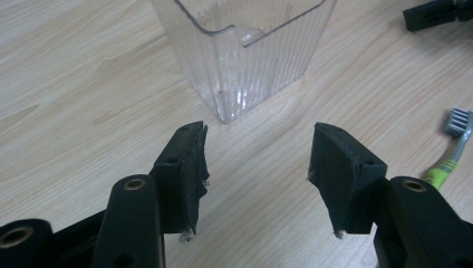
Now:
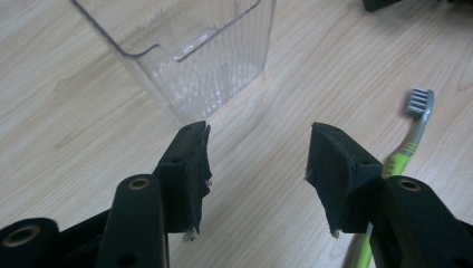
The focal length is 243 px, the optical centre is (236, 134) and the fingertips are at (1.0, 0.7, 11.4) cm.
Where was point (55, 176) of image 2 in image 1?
[91, 151]
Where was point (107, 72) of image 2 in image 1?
[151, 57]
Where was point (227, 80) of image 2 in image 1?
[272, 78]
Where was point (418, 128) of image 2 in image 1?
[458, 147]
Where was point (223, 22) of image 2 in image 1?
[270, 24]
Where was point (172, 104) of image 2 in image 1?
[223, 91]
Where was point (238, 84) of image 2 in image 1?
[280, 83]
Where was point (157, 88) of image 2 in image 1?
[218, 71]
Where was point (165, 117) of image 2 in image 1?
[204, 107]
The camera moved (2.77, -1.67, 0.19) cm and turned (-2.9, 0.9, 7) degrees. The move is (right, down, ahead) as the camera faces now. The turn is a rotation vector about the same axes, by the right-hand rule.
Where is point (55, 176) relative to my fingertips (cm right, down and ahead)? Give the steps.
In image 1: (91, 151)
Lens distortion: small
Without the rotation = (91, 151) rotated by (2.9, -0.9, -7) degrees = (89, 157)
Disparity in x = 89 − 55 = 34 px
Pixels from centre = 89 − 236 = -147 px
Depth = (focal length × move right − pixels from centre × move ahead) / disparity = (243 × 2.77 − (-147) × 0.19) / 34 = (673.11 − (-27.93)) / 34 = 701.04 / 34 = 20.6 cm
Right of the camera ≈ -15.6 cm
Down from the camera ≈ 3.7 cm
From the fingertips = (right, down, depth) − fingertips = (-15.6, 3.7, 20.6) − (1.0, 0.7, 11.4) = (-16.6, 3.0, 9.2) cm
Would the fingertips close on that exact spot? no
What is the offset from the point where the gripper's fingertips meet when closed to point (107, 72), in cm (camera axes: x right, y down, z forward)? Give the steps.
In image 1: (151, 57)
Lens distortion: small
Without the rotation = (151, 57) rotated by (2.9, -0.9, -7) degrees = (136, 54)
Disparity in x = 136 − 107 = 29 px
Pixels from centre = 136 − 236 = -100 px
Depth = (focal length × move right − pixels from centre × move ahead) / disparity = (243 × 2.77 − (-100) × 0.19) / 29 = (673.11 − (-19)) / 29 = 692.11 / 29 = 23.9 cm
Right of the camera ≈ -12.8 cm
Down from the camera ≈ -6.2 cm
From the fingertips = (right, down, depth) − fingertips = (-12.8, -6.2, 23.9) − (1.0, 0.7, 11.4) = (-13.8, -6.9, 12.5) cm
Would the fingertips close on that exact spot? no
